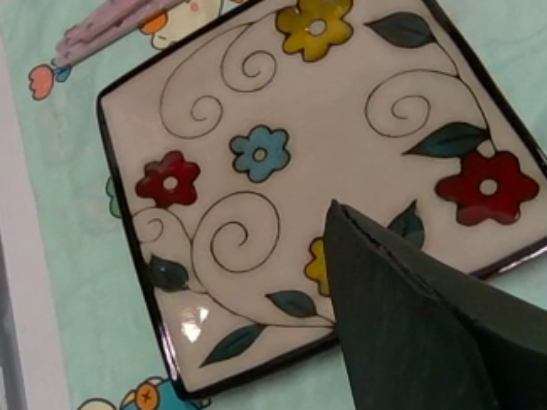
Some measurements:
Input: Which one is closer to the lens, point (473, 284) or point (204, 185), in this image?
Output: point (473, 284)
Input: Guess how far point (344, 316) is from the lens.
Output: 14.2 cm
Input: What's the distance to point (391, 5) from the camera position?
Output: 37.9 cm
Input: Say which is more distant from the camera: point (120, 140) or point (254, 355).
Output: point (120, 140)
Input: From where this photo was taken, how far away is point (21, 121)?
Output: 47.0 cm
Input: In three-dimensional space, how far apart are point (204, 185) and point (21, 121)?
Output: 17.6 cm
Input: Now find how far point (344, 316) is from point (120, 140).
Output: 29.9 cm
